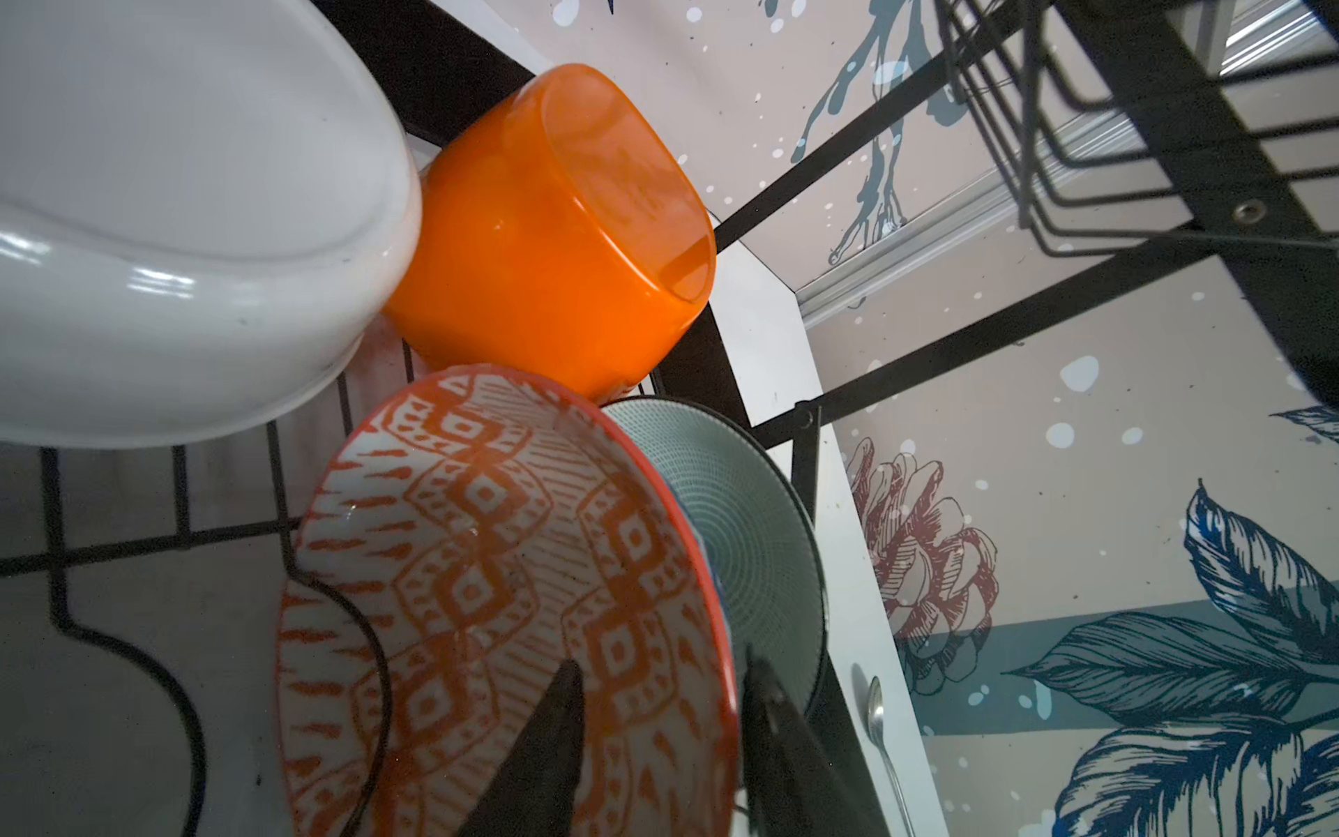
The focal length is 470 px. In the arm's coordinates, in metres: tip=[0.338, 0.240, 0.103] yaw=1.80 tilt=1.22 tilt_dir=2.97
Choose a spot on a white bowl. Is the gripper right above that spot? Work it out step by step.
White bowl: at (211, 207)
Spot straight below the gripper: (661, 680)
Error right in the picture ≈ -0.094 m
Error up in the picture ≈ 0.067 m
Picture right, in the arm's axes = (cos(yaw), sin(yaw)) = (cos(1.80), sin(1.80)) = (-0.227, 0.974)
Picture up, in the arm's axes = (-sin(yaw), cos(yaw)) = (-0.974, -0.227)
Move = error right × picture right + error up × picture up = -0.094 × (-0.227, 0.974) + 0.067 × (-0.974, -0.227) = (-0.044, -0.107) m
Target = tip + move = (0.338, 0.240) + (-0.044, -0.107) = (0.294, 0.133) m
Length of the move = √((-0.044)² + (-0.107)²) = 0.116 m
Lined up (within 0.02 m)? 0.116 ≥ 0.02, so no
